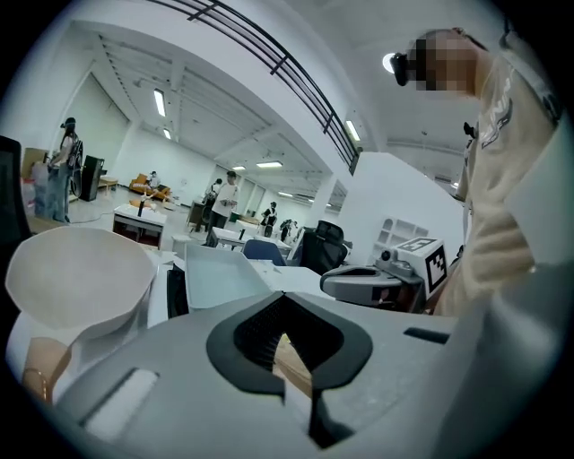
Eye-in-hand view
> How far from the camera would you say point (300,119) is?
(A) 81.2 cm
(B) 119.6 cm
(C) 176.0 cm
(C) 176.0 cm
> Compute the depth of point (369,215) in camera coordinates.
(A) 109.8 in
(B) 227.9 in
(A) 109.8 in
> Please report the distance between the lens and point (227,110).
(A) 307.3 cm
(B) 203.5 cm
(B) 203.5 cm
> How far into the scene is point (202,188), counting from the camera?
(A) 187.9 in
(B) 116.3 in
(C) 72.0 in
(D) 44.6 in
(A) 187.9 in
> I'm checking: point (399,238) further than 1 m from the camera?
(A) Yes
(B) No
(A) Yes
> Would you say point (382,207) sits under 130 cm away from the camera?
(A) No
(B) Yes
(A) No
